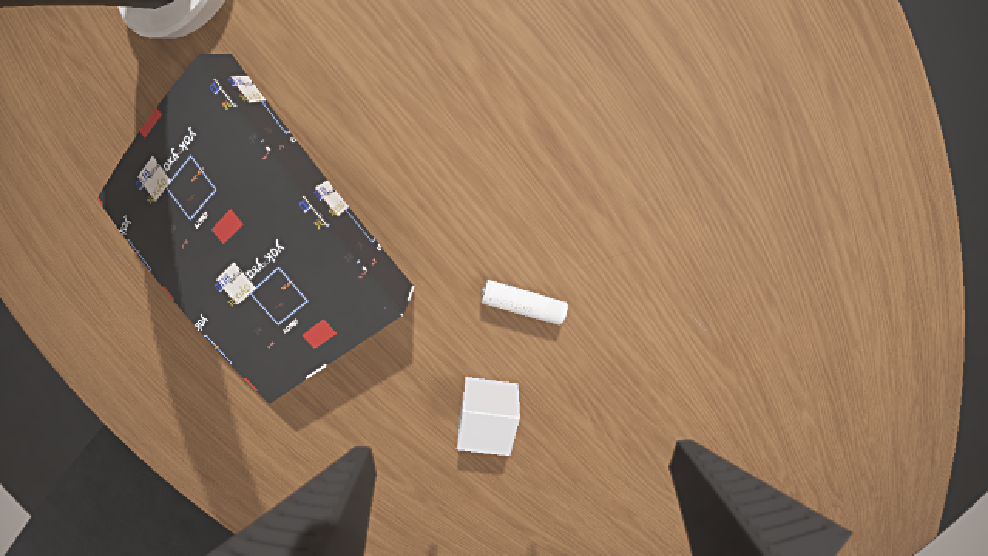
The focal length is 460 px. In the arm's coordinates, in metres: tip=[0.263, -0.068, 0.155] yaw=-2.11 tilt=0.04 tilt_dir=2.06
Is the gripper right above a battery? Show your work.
Battery: pixel (524, 301)
Spot straight below the gripper: (509, 231)
Error right in the image ≈ 0.009 m
Error up in the image ≈ -0.038 m
Image right, in the arm's axes = (cos(yaw), sin(yaw)) = (cos(-2.11), sin(-2.11)) = (-0.513, -0.858)
Image up, in the arm's axes = (-sin(yaw), cos(yaw)) = (0.858, -0.513)
Move = error right · image right + error up · image up = 0.009 · (-0.513, -0.858) + (-0.038) · (0.858, -0.513) = (-0.037, 0.012) m
Target = tip + move = (0.263, -0.068) + (-0.037, 0.012) = (0.226, -0.056) m
Length of the move = √((-0.037)² + 0.012²) = 0.039 m
Lined up (within 0.02 m)? 0.039 ≥ 0.02, so no
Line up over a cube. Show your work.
Cube: pixel (488, 416)
Spot straight below the gripper: (509, 231)
Error right in the image ≈ -0.011 m
Error up in the image ≈ -0.106 m
Image right, in the arm's axes = (cos(yaw), sin(yaw)) = (cos(-2.11), sin(-2.11)) = (-0.513, -0.858)
Image up, in the arm's axes = (-sin(yaw), cos(yaw)) = (0.858, -0.513)
Move = error right · image right + error up · image up = -0.011 · (-0.513, -0.858) + (-0.106) · (0.858, -0.513) = (-0.085, 0.064) m
Target = tip + move = (0.263, -0.068) + (-0.085, 0.064) = (0.178, -0.004) m
Length of the move = √((-0.085)² + 0.064²) = 0.106 m
Lined up before the move (within 0.02 m)? 0.106 ≥ 0.02, so no
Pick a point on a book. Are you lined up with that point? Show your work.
Book: pixel (249, 232)
Spot straight below the gripper: (509, 231)
Error right in the image ≈ -0.140 m
Error up in the image ≈ 0.013 m
Image right, in the arm's axes = (cos(yaw), sin(yaw)) = (cos(-2.11), sin(-2.11)) = (-0.513, -0.858)
Image up, in the arm's axes = (-sin(yaw), cos(yaw)) = (0.858, -0.513)
Move = error right · image right + error up · image up = -0.140 · (-0.513, -0.858) + 0.013 · (0.858, -0.513) = (0.083, 0.113) m
Target = tip + move = (0.263, -0.068) + (0.083, 0.113) = (0.346, 0.045) m
Length of the move = √(0.083² + 0.113²) = 0.140 m
Lined up (within 0.02 m)? 0.140 ≥ 0.02, so no
